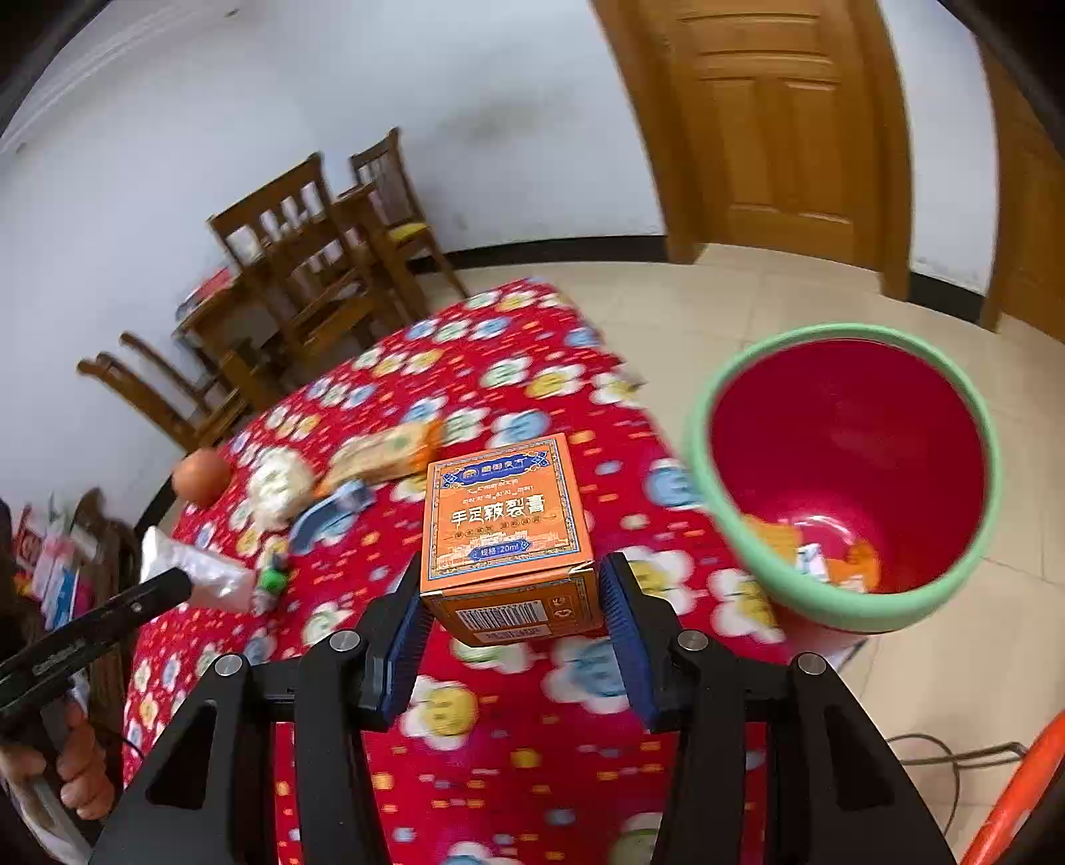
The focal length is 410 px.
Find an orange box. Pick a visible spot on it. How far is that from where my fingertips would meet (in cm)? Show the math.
Where the fingertips would meet: at (526, 569), depth: about 12.9 cm
Orange box: at (508, 571), depth: about 9.5 cm
Ahead = object depth - fingertip depth = 9.5 - 12.9 = -3.4 cm
Right of the fingertips: about -0.5 cm
Down from the fingertips: about -0.9 cm
Straight-line distance = sqrt(ahead^2 + right^2 + down^2) = sqrt((-3.4)^2 + (-0.5)^2 + (-0.9)^2) = 3.6 cm
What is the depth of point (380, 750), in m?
0.15
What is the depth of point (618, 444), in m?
0.23
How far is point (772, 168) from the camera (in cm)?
105.7
